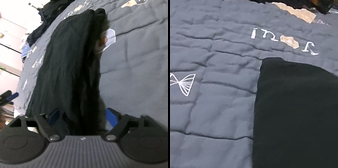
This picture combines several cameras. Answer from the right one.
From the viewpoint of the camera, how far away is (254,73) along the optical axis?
16.02 inches

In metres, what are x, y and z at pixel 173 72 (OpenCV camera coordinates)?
(-0.130, -0.023, 0.342)

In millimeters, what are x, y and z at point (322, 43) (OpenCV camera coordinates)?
(209, -132, 659)

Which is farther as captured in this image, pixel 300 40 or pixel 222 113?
pixel 300 40

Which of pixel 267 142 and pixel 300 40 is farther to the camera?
pixel 300 40

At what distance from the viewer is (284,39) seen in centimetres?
58.5

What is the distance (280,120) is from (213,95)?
0.11m

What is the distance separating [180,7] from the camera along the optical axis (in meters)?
0.56

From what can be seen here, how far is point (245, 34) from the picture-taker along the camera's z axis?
531 millimetres

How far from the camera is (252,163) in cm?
23.2

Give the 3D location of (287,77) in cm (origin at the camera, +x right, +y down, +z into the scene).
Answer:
(5.4, -1.1, 35.6)

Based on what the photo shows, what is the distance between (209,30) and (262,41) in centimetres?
13.0

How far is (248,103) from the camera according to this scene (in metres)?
0.34

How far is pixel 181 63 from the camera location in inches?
14.41

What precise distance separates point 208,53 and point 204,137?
0.20 meters

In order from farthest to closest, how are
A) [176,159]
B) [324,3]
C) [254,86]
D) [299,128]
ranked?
[324,3] > [254,86] > [299,128] > [176,159]

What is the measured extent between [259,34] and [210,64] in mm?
211

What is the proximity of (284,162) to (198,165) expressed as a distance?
97 mm

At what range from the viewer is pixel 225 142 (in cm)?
26.2

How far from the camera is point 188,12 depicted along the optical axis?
550 mm

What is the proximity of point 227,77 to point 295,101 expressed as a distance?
0.12 m

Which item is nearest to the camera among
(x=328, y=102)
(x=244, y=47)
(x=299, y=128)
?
(x=299, y=128)
